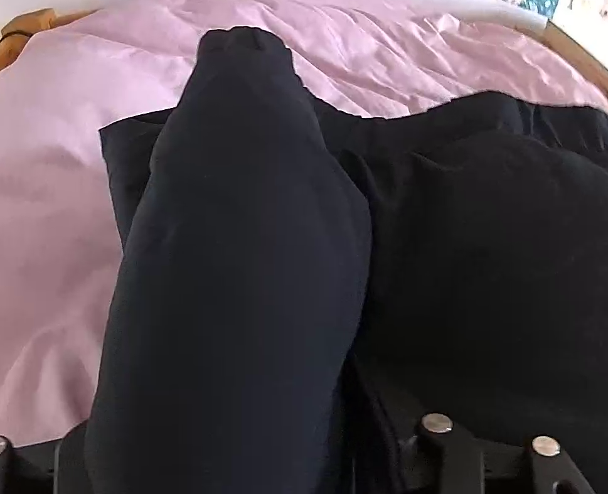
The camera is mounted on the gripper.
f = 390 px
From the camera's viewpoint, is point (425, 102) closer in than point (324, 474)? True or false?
false
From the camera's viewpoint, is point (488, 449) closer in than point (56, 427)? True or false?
true
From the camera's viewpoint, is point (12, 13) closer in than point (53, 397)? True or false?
false
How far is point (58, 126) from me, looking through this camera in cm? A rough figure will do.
27
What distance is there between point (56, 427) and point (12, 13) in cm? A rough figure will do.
82
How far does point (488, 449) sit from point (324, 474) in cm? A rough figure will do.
4
